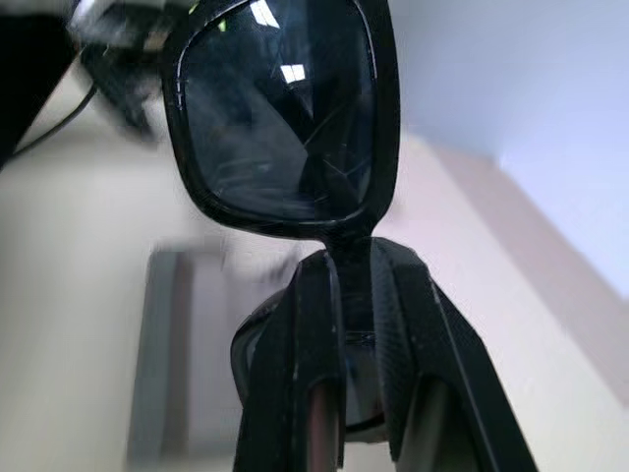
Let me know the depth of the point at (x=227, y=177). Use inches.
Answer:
4.2 inches.
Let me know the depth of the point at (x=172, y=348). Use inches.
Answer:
10.2 inches.
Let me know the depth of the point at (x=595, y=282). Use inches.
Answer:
21.6 inches.
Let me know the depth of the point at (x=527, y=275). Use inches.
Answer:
19.4 inches.
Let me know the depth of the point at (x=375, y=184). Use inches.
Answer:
4.1 inches.
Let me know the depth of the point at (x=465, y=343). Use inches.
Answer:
2.5 inches.
